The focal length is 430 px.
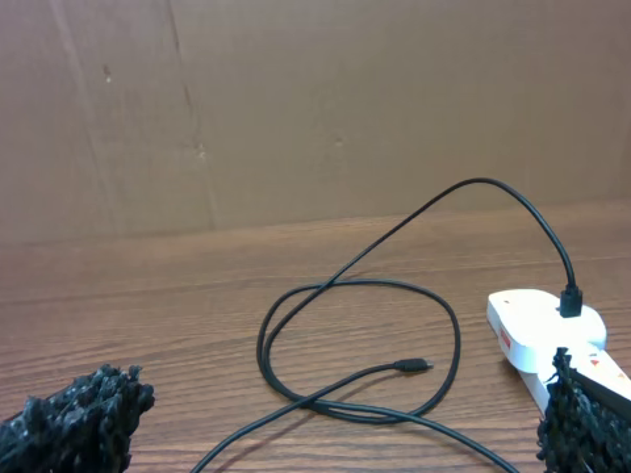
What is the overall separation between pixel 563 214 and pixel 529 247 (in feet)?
0.389

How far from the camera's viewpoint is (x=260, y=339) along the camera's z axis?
40.2cm

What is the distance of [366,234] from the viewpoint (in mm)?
580

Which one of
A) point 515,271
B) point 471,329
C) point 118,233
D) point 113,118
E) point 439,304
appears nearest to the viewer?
point 471,329

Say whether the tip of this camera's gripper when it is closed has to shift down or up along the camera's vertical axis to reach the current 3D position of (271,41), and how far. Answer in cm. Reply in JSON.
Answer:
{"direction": "up", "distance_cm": 28.2}

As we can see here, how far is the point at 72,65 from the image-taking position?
0.567m

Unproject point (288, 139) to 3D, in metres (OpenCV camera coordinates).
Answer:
(-0.036, -0.134, 0.597)

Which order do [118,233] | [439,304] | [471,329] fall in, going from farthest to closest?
[118,233] → [439,304] → [471,329]

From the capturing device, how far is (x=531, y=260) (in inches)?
18.67

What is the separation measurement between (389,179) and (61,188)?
475 millimetres

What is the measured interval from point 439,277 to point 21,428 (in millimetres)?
438

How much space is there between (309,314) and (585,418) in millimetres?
362

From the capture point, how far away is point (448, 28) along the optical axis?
52.5 centimetres

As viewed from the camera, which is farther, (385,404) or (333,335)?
(333,335)

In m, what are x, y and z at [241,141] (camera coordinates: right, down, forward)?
(-0.102, -0.132, 0.600)

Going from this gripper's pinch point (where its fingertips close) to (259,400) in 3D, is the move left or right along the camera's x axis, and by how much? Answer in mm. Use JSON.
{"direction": "left", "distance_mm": 50}

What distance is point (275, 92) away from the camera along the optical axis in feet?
1.871

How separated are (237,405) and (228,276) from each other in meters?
0.207

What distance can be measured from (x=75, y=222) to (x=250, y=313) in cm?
37.6

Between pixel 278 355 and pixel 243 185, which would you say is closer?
pixel 278 355

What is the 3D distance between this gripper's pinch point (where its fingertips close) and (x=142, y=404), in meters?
0.048

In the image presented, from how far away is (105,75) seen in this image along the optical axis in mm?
571

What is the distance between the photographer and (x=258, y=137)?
0.597 metres

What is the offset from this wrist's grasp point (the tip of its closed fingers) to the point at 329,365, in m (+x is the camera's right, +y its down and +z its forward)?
(0.006, 0.075, 0.267)

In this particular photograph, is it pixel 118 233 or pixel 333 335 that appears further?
pixel 118 233

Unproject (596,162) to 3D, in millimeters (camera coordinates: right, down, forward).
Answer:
(408, -108, 588)

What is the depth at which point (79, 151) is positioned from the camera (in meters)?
0.616
